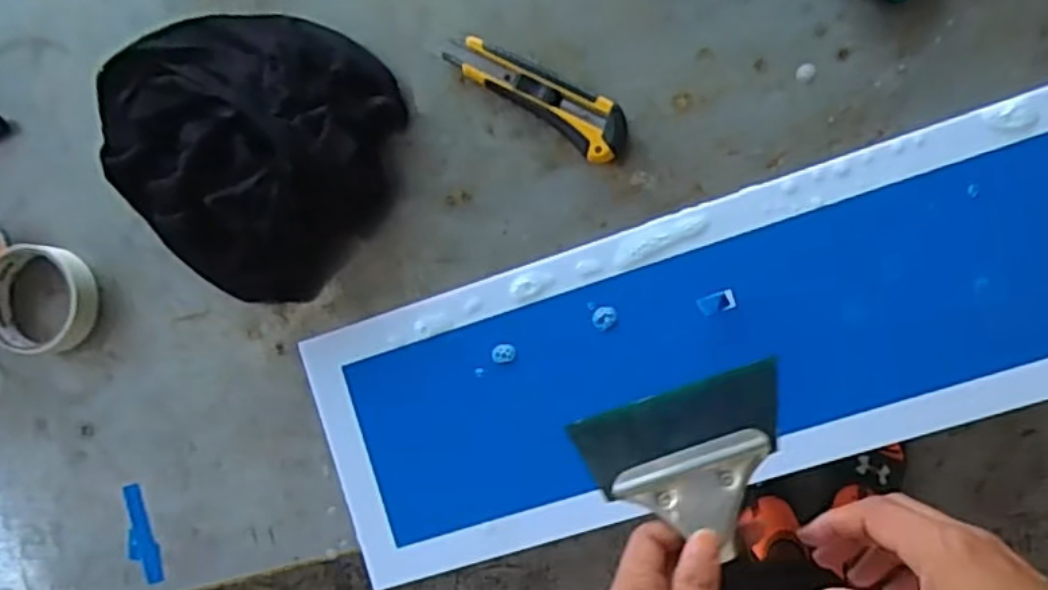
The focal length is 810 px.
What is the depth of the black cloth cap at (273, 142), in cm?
60.9
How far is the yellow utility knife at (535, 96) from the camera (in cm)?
58.7
